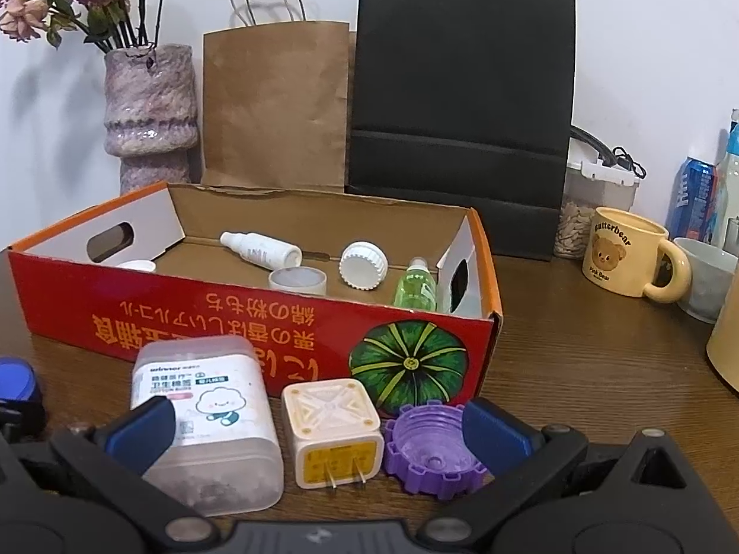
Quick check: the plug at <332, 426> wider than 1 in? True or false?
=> true
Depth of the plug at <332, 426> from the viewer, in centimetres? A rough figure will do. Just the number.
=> 18
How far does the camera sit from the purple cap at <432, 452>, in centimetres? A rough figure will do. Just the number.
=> 18
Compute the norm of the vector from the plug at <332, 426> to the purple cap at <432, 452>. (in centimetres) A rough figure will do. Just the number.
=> 5
